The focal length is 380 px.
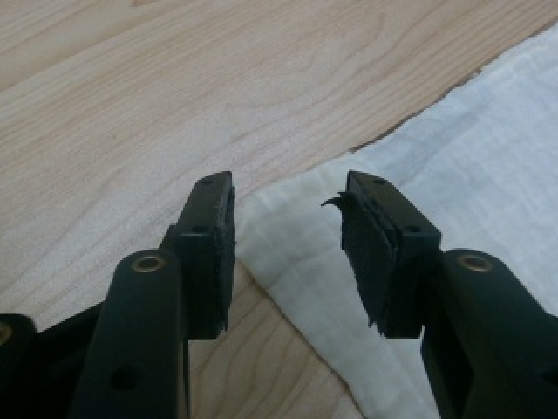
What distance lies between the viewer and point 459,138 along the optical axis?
144 mm

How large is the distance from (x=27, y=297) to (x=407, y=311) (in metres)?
0.11

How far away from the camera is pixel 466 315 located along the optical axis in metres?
0.06

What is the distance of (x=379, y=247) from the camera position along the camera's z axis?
0.08 meters

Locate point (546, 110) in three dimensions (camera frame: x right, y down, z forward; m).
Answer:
(0.104, -0.038, 0.150)

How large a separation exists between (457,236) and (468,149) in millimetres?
34

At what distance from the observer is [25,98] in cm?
13.8

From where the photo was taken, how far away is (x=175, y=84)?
143 millimetres

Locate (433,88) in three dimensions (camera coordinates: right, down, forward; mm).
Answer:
(60, -47, 150)

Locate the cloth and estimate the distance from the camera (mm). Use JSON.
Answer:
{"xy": [504, 175], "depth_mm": 140}

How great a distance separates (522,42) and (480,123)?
4.5 cm

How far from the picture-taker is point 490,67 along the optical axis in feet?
0.51

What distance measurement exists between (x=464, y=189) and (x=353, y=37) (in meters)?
0.07

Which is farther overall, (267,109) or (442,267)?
(267,109)

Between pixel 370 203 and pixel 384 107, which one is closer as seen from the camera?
pixel 370 203

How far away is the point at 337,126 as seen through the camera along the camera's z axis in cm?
14.2

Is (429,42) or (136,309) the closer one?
(136,309)

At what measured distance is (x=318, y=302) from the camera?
0.12m
